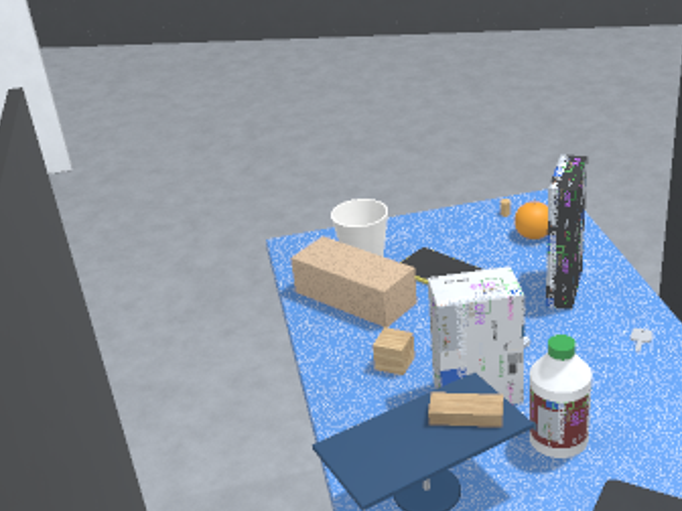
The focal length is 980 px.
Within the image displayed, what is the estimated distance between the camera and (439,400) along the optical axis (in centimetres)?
104.8

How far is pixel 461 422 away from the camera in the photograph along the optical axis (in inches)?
40.64

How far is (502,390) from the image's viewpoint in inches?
46.24

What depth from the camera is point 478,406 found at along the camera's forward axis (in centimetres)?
103.3

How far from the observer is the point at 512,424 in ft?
3.372

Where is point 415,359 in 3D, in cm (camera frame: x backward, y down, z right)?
(-128.4, 13.8, 9.8)

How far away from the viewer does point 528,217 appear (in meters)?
1.481

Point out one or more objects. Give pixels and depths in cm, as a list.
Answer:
- box (354, 280): 134.9 cm
- bottle (561, 400): 105.7 cm
- block (465, 410): 102.9 cm

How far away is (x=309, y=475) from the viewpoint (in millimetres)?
1989

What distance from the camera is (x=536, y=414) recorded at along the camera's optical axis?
1.088m

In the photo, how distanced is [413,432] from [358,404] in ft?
0.633

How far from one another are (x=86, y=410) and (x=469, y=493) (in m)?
0.617

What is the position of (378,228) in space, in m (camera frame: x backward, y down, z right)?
(-1.453, -0.041, 0.056)
